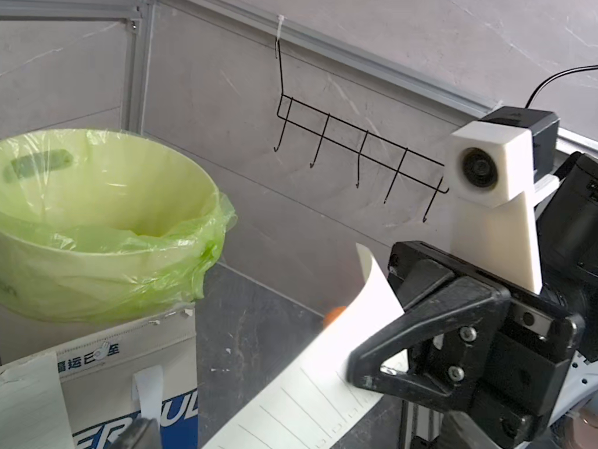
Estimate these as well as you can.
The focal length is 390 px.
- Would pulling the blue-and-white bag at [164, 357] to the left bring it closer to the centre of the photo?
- no
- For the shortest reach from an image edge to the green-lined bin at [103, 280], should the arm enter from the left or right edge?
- left
